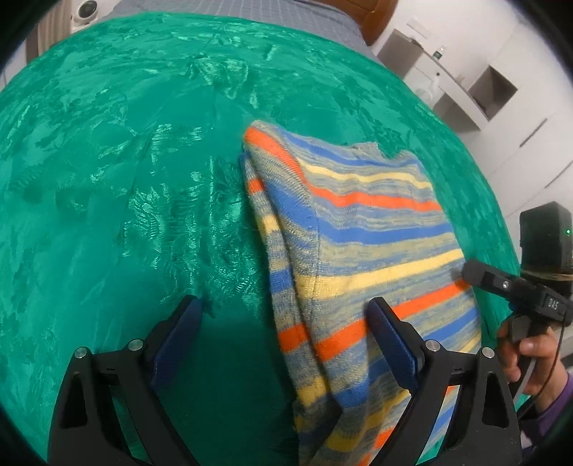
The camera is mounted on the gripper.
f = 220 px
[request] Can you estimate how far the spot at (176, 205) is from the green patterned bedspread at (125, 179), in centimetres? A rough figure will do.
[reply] The straight-line distance between the green patterned bedspread at (125, 179) and the spot at (176, 205) is 4 centimetres.
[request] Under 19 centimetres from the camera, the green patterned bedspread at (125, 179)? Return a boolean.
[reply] true
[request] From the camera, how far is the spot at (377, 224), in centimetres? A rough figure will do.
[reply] Seen from the camera, the spot at (377, 224) lies at a depth of 13 centimetres.
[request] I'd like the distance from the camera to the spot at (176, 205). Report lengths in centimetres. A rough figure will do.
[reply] Relative to the camera, the spot at (176, 205) sits at a depth of 10 centimetres.
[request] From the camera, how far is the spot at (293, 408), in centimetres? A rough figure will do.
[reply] The spot at (293, 408) is at a depth of 8 centimetres.
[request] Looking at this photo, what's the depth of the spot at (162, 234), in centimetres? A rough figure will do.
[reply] Seen from the camera, the spot at (162, 234) lies at a depth of 9 centimetres.
